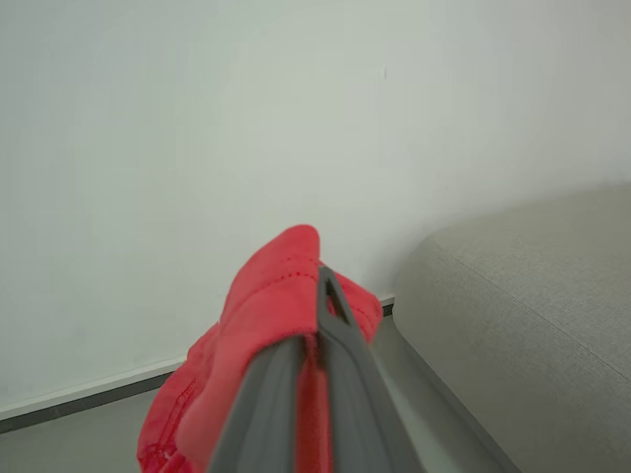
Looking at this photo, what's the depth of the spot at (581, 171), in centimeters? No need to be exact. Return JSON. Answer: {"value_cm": 98}
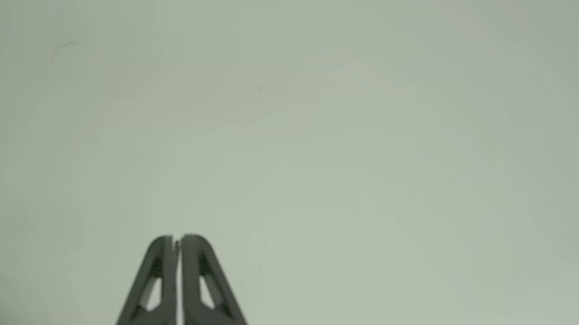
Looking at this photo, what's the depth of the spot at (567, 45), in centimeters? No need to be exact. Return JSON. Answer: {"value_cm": 67}
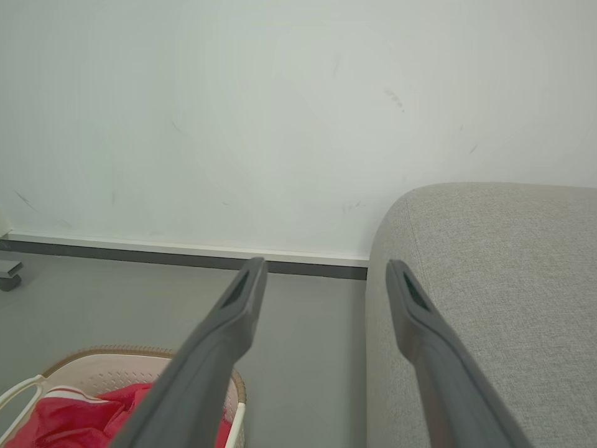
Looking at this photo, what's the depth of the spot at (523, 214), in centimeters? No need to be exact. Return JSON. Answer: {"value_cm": 33}
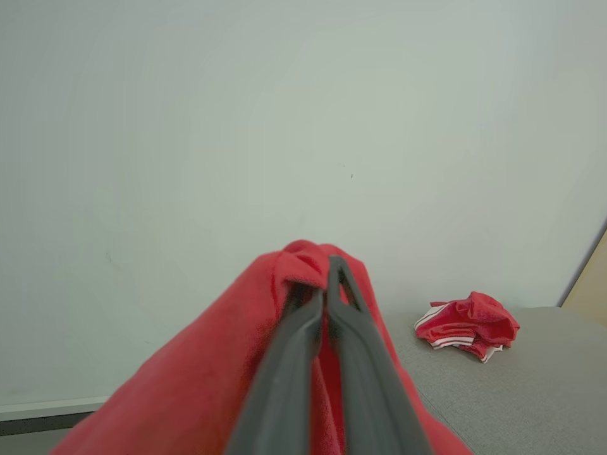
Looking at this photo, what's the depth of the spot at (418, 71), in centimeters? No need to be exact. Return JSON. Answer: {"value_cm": 64}
